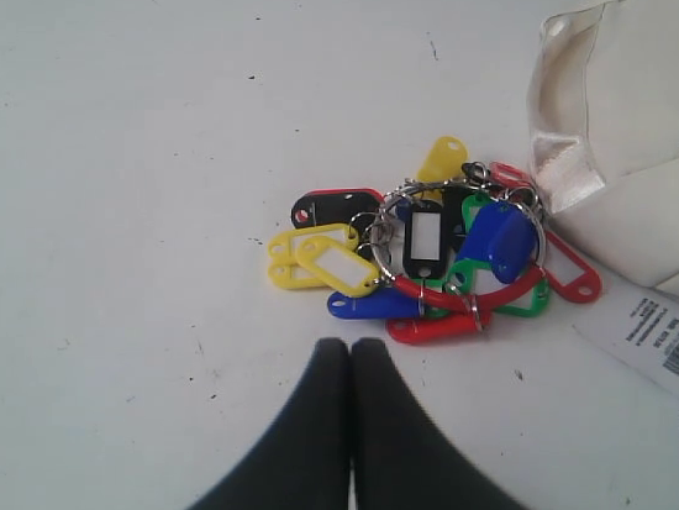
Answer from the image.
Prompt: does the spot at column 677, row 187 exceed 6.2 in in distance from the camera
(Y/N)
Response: Y

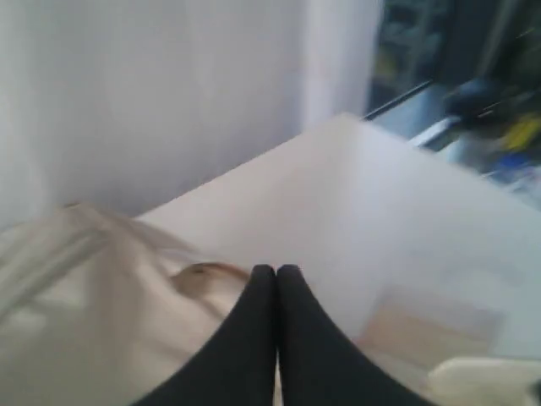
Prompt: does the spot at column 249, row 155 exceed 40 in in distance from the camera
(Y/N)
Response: N

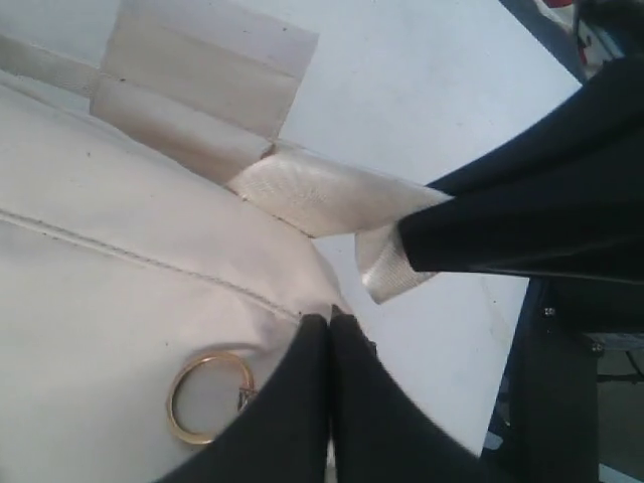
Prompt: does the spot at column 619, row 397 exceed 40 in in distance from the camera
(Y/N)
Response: N

